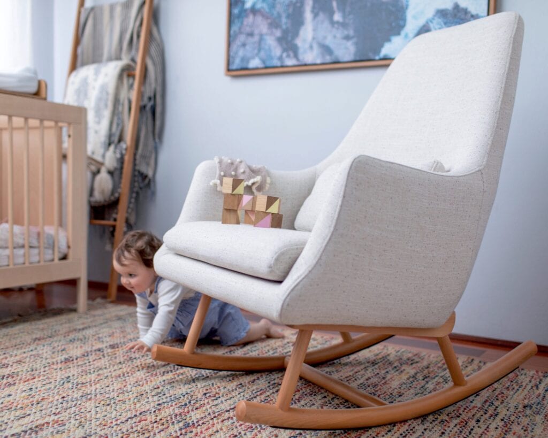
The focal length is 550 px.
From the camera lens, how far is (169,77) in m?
2.53

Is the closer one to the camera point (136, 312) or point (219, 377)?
point (219, 377)

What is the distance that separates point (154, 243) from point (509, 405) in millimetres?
1012

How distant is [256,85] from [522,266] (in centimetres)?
124

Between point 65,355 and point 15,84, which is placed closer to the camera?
point 65,355

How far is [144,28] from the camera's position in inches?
94.2

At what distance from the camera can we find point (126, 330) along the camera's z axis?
5.98 ft

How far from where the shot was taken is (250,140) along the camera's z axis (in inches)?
91.4

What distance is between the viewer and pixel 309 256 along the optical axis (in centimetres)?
94

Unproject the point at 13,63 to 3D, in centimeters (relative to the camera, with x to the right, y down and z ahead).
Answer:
(-127, -76, 269)

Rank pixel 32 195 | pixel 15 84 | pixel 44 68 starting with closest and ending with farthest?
pixel 15 84
pixel 32 195
pixel 44 68

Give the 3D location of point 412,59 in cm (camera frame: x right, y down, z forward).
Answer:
(38, -44, 150)

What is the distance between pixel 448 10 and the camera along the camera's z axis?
73.7 inches

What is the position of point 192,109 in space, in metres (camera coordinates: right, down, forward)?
(-0.37, -0.49, 2.47)

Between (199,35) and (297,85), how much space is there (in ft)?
1.83

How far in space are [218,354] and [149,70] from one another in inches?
56.5

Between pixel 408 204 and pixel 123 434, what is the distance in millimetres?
692

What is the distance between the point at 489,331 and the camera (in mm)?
1859

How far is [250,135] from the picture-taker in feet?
7.61

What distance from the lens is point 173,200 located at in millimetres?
2508

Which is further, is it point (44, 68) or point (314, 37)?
point (44, 68)

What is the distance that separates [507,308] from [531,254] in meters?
0.20

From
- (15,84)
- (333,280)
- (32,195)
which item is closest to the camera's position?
(333,280)
